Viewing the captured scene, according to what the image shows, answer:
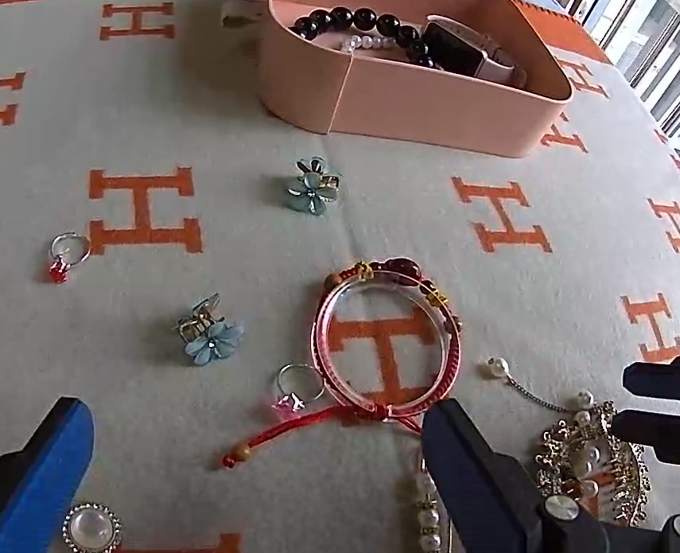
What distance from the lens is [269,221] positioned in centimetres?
20.0

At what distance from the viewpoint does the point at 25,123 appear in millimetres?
192

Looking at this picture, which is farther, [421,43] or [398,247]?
[421,43]

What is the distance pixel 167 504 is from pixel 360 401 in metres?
0.074

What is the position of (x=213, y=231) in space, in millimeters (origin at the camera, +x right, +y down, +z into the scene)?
(-50, -18, 190)

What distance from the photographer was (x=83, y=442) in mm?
98

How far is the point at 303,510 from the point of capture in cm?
14.9

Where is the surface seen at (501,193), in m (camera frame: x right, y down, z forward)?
(0.087, -0.043, 0.248)

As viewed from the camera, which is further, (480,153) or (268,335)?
(480,153)

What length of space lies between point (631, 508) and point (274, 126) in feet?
0.815

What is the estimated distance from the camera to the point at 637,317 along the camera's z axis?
0.237 meters

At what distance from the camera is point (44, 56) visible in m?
0.218

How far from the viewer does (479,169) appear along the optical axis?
0.829 ft

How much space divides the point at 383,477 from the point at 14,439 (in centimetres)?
12.8

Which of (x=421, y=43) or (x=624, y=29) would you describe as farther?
(x=624, y=29)

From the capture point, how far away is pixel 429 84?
8.46 inches

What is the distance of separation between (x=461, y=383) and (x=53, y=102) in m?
0.230

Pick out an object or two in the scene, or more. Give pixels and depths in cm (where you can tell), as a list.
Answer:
- pearl pin (430, 520): 15.3 cm
- red bracelet (386, 355)
- round pearl brooch (92, 530): 12.5 cm
- orange-and-cream blanket (17, 184): 17.6 cm
- black bead bracelet (359, 21)
- pink box (414, 112): 23.0 cm
